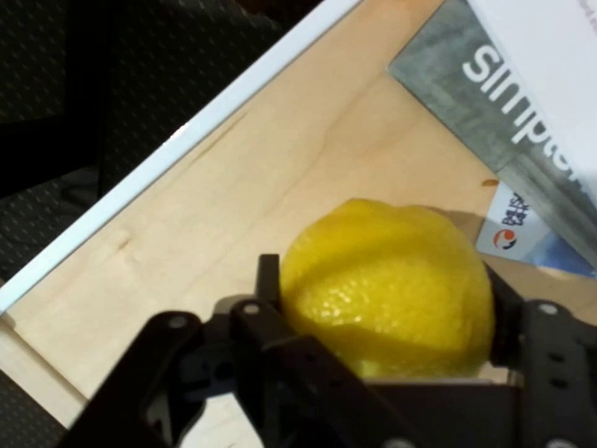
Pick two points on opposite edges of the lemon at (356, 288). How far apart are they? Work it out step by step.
Actual span ≈ 6.0 cm
Endpoints: (281, 288), (490, 288)
Span in the image = 490 − 281 = 209 px
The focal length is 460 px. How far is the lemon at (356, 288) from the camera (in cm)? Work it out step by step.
Depth = focal length × actual span ÷ span in the image = 460 × 6.0 ÷ 209 = 13.2 cm
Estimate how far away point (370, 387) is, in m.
0.086
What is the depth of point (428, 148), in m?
0.174
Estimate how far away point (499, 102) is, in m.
0.166
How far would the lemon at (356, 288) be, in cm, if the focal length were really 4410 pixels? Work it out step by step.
Depth = focal length × actual span ÷ span in the image = 4410 × 6.0 ÷ 209 = 126.6 cm
